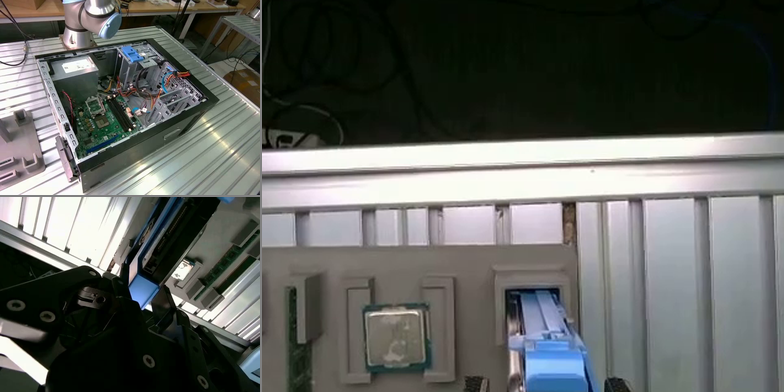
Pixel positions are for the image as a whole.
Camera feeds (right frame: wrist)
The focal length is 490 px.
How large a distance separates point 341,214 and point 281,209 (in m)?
0.04

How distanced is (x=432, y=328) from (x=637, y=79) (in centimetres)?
97.1

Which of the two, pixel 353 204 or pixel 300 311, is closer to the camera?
pixel 300 311

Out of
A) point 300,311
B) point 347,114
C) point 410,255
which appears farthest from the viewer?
point 347,114

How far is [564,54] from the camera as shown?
44.15 inches

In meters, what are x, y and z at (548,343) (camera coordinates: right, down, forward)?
(0.007, 0.044, 0.143)

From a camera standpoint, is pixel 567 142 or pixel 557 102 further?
pixel 557 102

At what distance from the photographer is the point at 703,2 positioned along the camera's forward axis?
1132 mm

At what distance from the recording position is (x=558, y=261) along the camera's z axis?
0.928 ft

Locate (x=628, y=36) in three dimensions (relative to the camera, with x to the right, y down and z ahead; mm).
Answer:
(241, -365, 1126)

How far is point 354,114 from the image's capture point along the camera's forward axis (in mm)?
1111

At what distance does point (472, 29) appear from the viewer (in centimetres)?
111.7

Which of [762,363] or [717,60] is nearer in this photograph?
[762,363]

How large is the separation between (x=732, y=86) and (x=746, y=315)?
96.5 cm

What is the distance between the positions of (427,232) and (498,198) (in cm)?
4.7

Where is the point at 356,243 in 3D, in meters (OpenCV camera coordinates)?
(-0.099, 0.028, 0.286)

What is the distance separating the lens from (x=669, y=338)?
29.1cm

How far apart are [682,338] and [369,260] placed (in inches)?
7.53

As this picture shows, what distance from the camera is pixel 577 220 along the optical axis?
0.29 metres

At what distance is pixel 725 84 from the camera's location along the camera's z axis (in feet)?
3.71

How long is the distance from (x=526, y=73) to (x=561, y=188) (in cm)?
87.1

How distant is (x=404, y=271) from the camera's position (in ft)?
0.91

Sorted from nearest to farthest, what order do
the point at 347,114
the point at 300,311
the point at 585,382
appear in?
the point at 585,382 → the point at 300,311 → the point at 347,114
